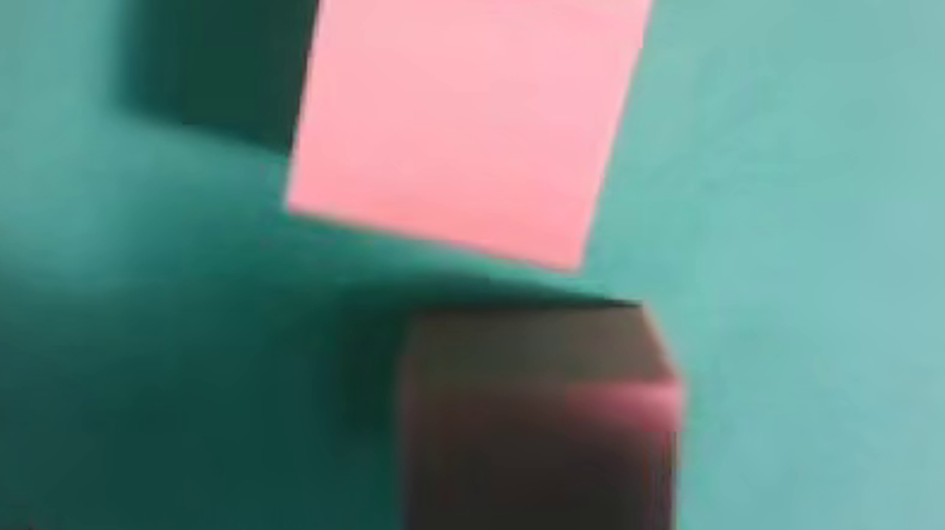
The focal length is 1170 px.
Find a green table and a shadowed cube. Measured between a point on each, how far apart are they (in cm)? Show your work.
Green table: pixel (85, 221), depth ≈ 14.4 cm
Shadowed cube: pixel (538, 473), depth ≈ 12.3 cm
Difference across the image ≈ 6.1 cm
Depth difference = 14.4 - 12.3 = 2.1 cm
Distance = √(difference across the image² + depth difference²) = √(6.1² + 2.1²) = 6.5 cm
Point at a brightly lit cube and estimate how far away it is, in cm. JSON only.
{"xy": [468, 80], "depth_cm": 11.0}
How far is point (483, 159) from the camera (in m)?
0.112
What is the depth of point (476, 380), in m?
0.122
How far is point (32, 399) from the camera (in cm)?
15.1
